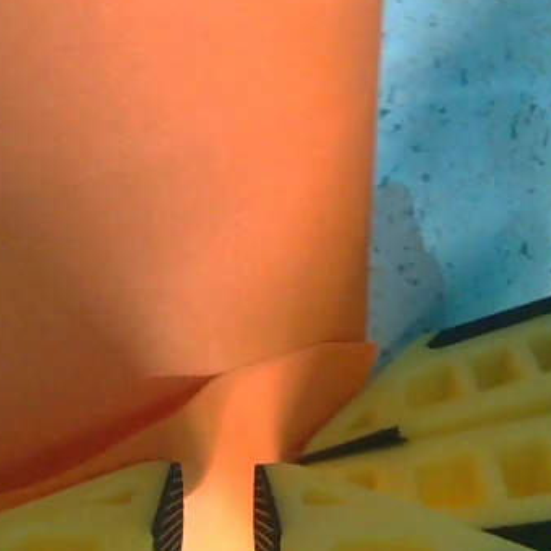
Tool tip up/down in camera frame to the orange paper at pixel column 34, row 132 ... Up.
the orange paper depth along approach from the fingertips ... 11 mm.
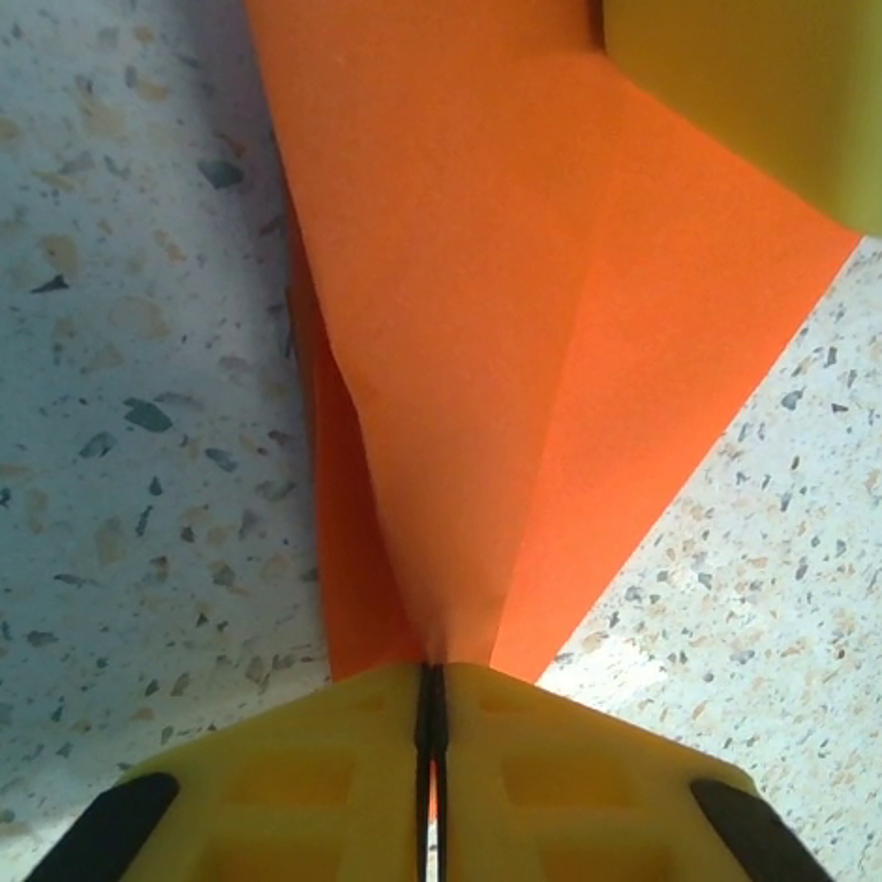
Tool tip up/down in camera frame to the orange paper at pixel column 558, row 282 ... Up.
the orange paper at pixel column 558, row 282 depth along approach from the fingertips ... 24 mm.
